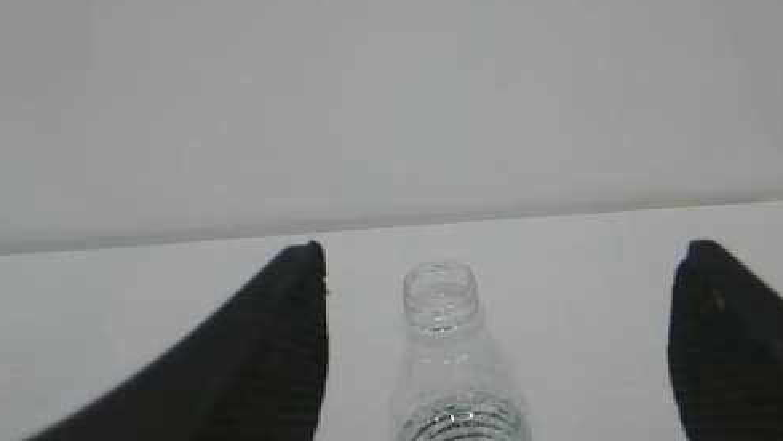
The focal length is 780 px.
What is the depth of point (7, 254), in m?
0.68
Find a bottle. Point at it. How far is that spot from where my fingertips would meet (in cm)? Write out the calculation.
Where the fingertips would meet: at (491, 270), depth ≈ 12.1 cm
Bottle: at (459, 392), depth ≈ 32.0 cm
Forward = object depth − fingertip depth = 32.0 − 12.1 = 19.9 cm
Right of the fingertips ≈ -1.5 cm
Down from the fingertips ≈ 9.1 cm
Total distance = √(forward² + right² + down²) = √(19.9² + (-1.5)² + 9.1²) = 21.9 cm
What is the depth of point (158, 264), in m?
0.65
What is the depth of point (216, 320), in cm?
9.4
